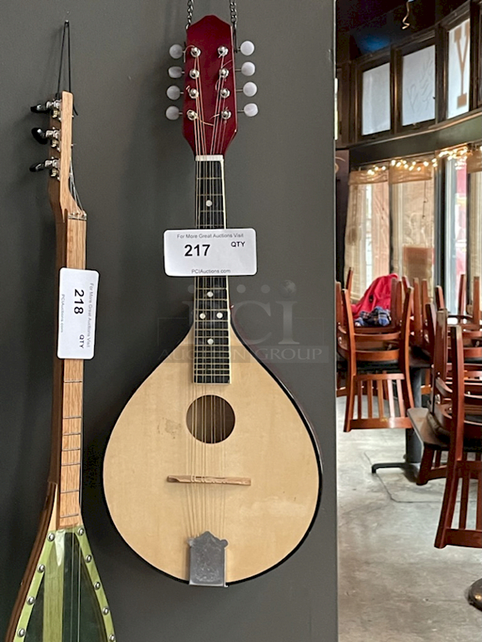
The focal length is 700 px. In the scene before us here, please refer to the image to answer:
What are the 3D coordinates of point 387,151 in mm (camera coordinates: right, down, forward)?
(1559, -1803, 7430)

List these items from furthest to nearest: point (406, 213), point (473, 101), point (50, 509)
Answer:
1. point (406, 213)
2. point (473, 101)
3. point (50, 509)

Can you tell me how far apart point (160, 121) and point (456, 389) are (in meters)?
1.66

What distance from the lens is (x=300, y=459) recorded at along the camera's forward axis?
130cm

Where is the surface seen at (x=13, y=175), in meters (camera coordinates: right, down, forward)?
(-0.45, -0.29, 1.39)

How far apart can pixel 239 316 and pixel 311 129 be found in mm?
400

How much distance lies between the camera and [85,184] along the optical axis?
1402mm

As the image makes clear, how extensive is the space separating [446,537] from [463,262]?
4134 millimetres

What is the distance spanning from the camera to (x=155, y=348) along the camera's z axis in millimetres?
1432

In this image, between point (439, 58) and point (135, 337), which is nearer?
point (135, 337)

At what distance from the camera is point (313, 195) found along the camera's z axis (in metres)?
1.39

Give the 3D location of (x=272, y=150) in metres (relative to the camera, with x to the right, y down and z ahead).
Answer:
(0.06, -0.34, 1.39)

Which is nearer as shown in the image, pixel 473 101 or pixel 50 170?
pixel 50 170

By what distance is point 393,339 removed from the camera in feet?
13.7

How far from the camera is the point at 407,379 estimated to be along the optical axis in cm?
409

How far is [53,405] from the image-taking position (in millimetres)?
1281

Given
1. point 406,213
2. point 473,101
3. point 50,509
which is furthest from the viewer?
point 406,213

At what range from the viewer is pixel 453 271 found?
21.7 ft

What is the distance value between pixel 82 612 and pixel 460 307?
485cm

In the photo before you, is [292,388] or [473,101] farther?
[473,101]

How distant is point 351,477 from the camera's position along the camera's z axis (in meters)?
4.06

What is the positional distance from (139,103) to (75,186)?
209 millimetres

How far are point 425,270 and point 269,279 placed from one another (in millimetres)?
5823
